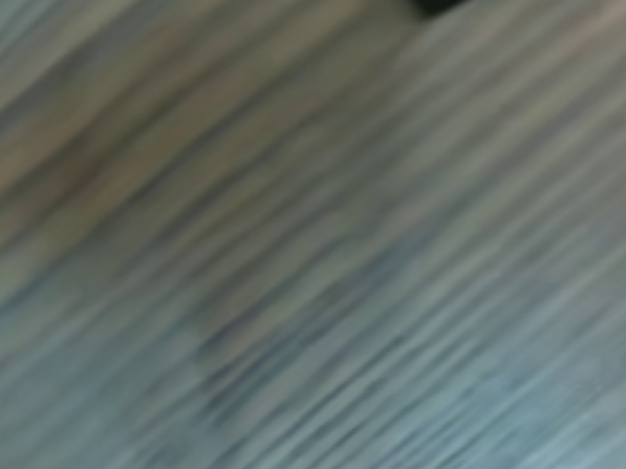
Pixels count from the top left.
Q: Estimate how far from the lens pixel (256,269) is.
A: 0.200 m
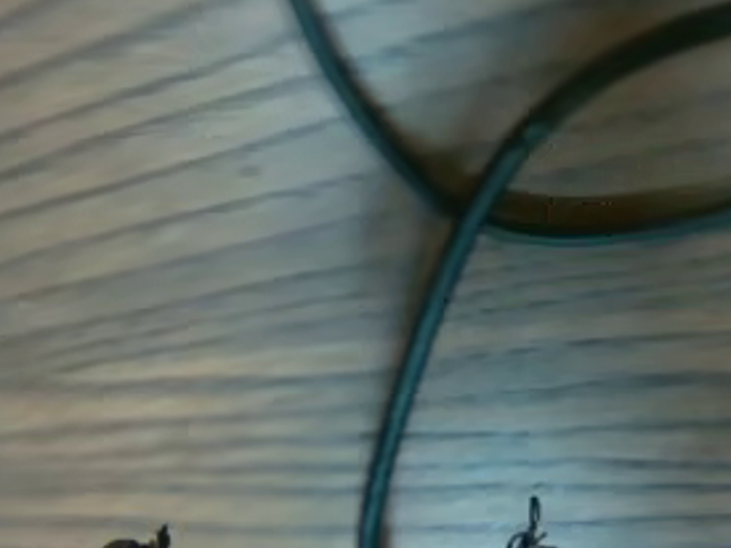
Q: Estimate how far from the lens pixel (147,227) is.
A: 0.166 m
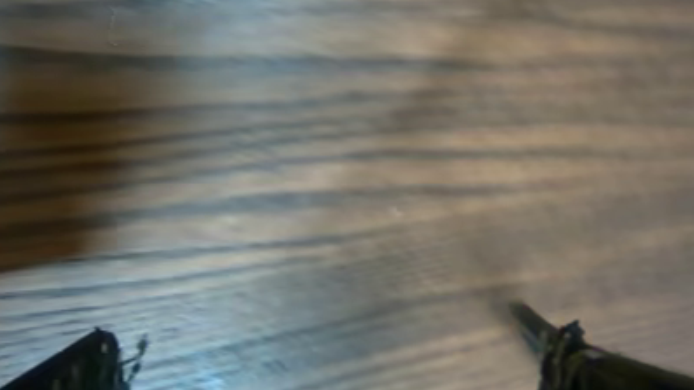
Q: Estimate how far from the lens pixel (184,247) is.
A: 0.124 m
